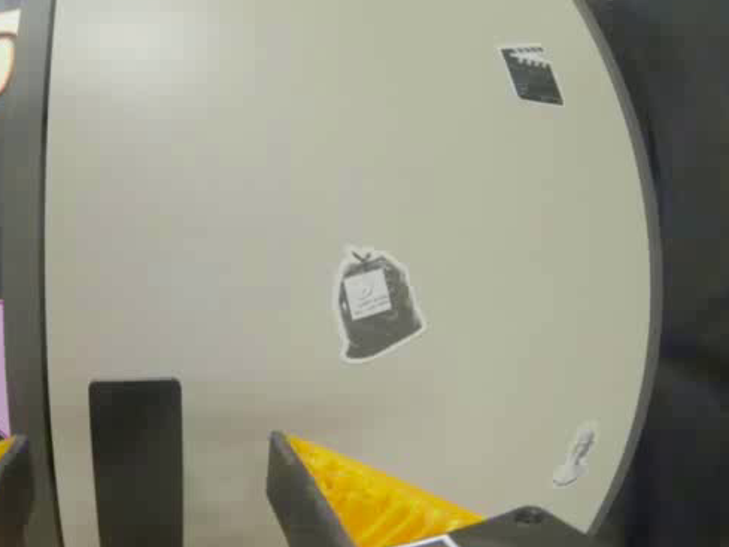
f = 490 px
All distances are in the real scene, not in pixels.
the point at (276, 254) to the point at (450, 431) dist = 12.2 cm.
the point at (178, 269) depth estimate = 16.0 cm.
the point at (461, 473)/the point at (337, 166) closer to camera = The point at (337, 166).
the point at (386, 511) depth from viewpoint = 10.8 cm.
depth margin the point at (544, 246) over the point at (276, 254) = 6.4 cm.
